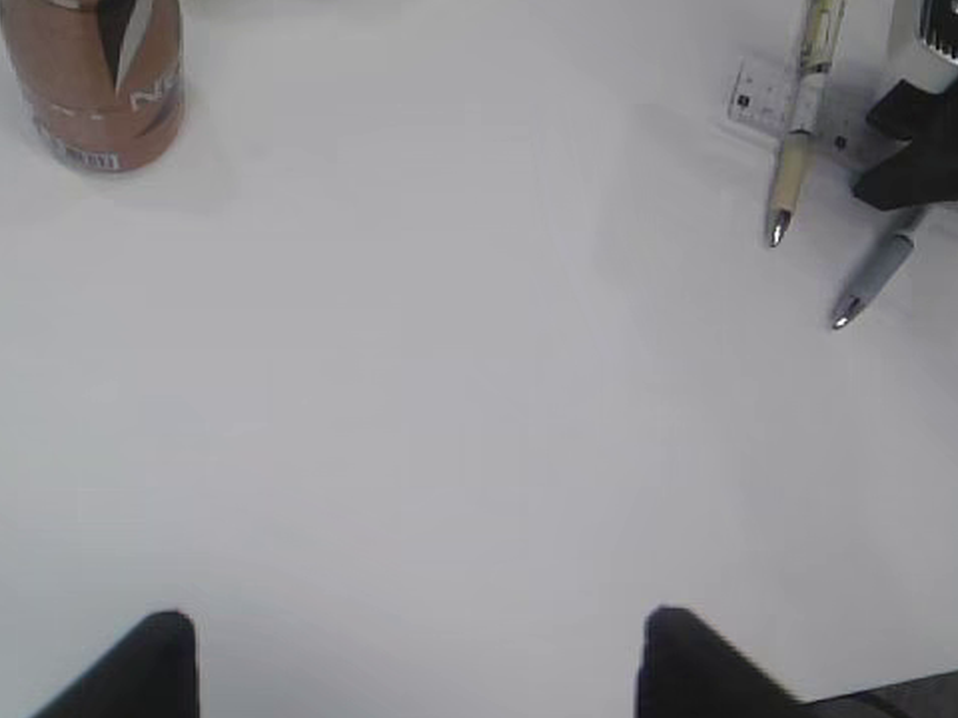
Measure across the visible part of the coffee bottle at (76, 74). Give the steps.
Real size ≈ 5.3 cm
Edges: (16, 74), (182, 74)
Size in the image = 182 − 16 = 166 px
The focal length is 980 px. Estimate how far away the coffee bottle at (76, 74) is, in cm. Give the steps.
Depth = focal length × real size / size in the image = 980 × 5.3 / 166 = 31.3 cm
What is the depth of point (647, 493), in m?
0.424
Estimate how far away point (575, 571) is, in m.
0.410
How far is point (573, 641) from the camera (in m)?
0.406
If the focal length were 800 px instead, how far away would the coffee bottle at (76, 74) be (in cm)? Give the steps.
Depth = focal length × real size / size in the image = 800 × 5.3 / 166 = 25.5 cm
